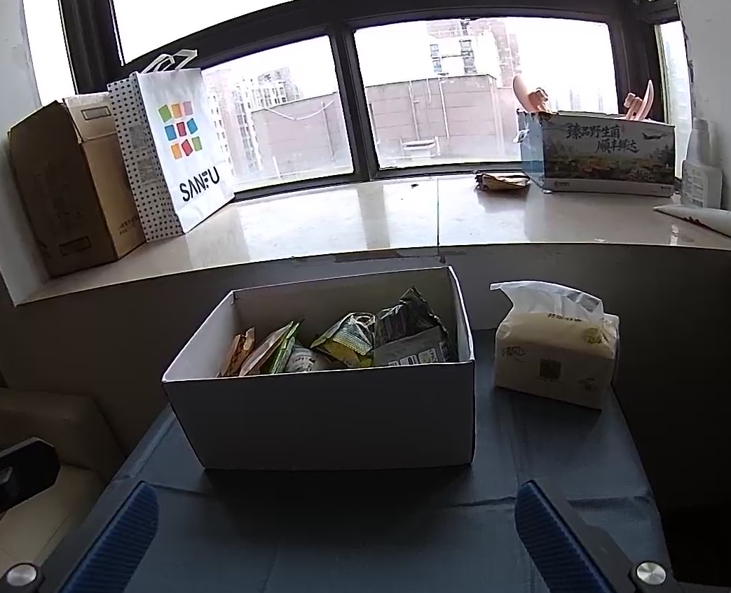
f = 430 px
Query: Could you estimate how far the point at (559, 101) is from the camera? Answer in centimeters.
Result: about 95.0 centimetres
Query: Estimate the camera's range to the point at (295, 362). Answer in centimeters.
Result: about 49.1 centimetres
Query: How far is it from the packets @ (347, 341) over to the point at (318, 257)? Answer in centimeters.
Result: about 18.5 centimetres
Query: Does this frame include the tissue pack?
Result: yep
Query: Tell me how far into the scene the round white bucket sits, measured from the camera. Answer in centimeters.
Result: not found
